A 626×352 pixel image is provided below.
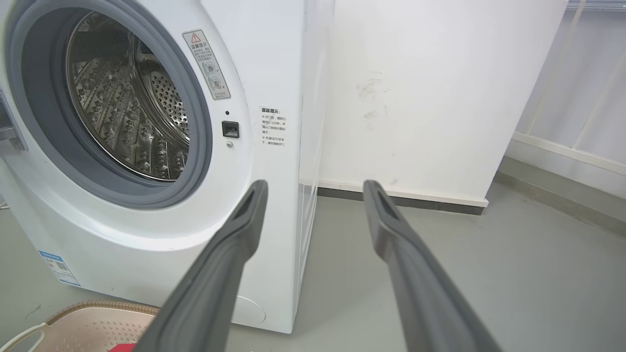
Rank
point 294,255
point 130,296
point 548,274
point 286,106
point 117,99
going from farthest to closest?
1. point 548,274
2. point 117,99
3. point 130,296
4. point 294,255
5. point 286,106

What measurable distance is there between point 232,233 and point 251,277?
41.2cm

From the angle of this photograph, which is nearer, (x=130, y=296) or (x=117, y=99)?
(x=130, y=296)

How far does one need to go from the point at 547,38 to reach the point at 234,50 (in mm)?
941

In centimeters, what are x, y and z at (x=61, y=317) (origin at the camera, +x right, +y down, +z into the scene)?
(-44.8, 26.1, 40.4)

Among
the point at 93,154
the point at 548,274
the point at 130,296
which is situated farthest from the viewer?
the point at 548,274

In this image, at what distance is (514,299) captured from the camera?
644mm

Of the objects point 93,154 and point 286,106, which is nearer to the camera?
point 286,106

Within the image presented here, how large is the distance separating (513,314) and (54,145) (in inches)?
42.45

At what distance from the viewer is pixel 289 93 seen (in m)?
0.279

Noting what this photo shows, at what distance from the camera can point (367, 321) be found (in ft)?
1.911

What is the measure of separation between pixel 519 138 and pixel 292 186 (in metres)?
1.502

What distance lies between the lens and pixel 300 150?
319 millimetres

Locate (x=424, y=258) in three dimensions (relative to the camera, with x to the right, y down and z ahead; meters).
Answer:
(0.034, 0.026, 0.072)

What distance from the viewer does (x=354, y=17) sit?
2.431ft

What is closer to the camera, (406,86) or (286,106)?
(286,106)

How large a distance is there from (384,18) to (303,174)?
2.073 feet

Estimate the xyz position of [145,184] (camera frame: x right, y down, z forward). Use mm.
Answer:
(-334, 24, 480)

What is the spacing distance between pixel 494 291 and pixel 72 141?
1.069 meters

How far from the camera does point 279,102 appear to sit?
0.938ft

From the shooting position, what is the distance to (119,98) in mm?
632

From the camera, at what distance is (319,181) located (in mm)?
1015

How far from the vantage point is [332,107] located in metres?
0.874
